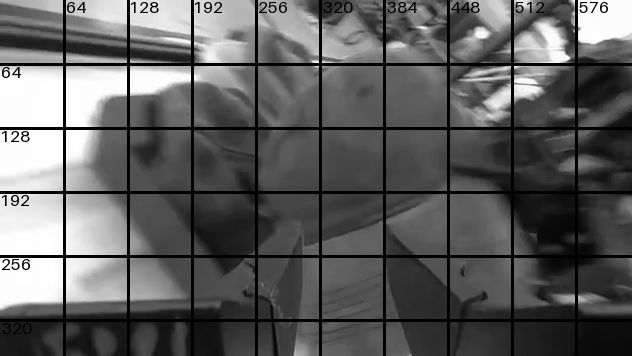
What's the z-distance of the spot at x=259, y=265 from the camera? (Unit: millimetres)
73 mm
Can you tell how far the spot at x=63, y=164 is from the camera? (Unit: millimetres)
278 mm
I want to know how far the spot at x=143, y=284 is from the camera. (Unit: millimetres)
268 mm
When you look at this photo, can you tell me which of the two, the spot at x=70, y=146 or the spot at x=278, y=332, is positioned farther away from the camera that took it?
the spot at x=70, y=146
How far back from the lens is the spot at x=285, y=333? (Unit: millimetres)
75 mm
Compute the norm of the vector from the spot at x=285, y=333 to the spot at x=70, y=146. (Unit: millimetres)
315 mm
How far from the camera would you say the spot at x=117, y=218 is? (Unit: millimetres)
282 mm
